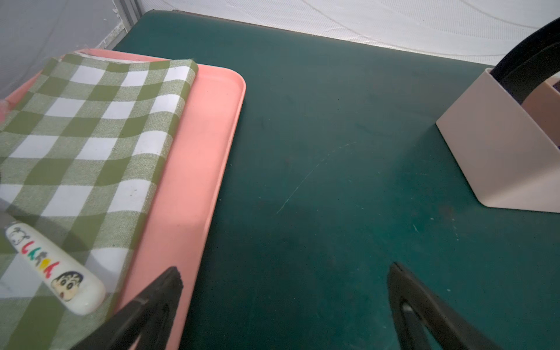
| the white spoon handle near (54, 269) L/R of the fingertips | Left. |
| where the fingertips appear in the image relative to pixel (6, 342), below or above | Above. |
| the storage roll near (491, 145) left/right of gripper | Right. |
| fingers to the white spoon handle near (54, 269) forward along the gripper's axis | 1.3 cm. |
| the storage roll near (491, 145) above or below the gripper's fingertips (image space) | Above. |
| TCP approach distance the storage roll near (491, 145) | 10.9 cm. |
